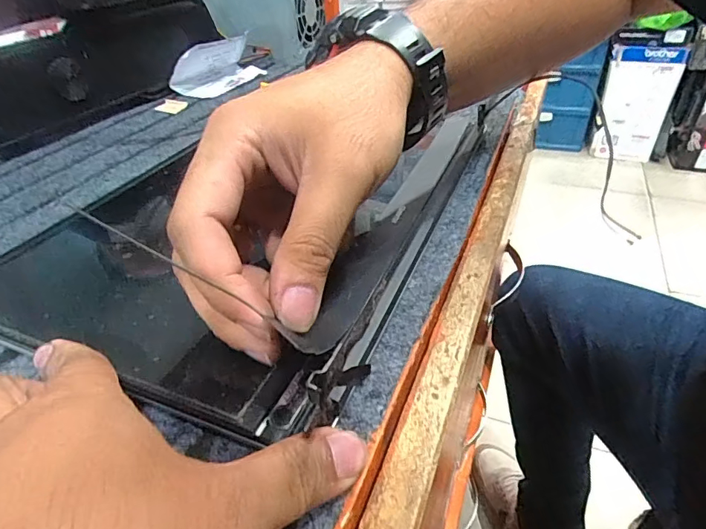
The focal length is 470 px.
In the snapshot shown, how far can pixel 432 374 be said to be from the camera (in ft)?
0.633

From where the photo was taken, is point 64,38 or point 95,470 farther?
point 64,38

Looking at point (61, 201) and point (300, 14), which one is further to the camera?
point (300, 14)

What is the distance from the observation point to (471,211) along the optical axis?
0.961 ft

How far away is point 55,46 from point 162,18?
4.76 inches

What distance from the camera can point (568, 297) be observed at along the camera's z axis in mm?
589

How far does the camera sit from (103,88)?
1.401 ft

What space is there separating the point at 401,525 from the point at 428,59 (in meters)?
0.188

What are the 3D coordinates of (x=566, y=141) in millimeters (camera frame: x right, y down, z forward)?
(981, -565, 2138)

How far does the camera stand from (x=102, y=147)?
0.387 metres

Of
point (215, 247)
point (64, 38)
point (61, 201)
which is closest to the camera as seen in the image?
point (215, 247)

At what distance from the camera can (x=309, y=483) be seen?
13.6 centimetres

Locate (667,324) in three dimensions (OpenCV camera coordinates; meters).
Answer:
(0.331, 0.063, 0.490)

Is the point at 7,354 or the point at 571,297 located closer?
the point at 7,354

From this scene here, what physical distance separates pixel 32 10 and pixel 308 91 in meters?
0.325

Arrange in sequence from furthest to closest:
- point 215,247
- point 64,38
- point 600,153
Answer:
point 600,153
point 64,38
point 215,247

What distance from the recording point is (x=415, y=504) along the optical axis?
15.1cm

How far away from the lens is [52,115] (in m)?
0.392

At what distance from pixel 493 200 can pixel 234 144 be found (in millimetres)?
193

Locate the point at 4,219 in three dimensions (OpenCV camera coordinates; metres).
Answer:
(-0.222, -0.029, 0.297)

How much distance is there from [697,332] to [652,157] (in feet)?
6.374

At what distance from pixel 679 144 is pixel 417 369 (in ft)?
7.646

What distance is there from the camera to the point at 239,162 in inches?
6.59
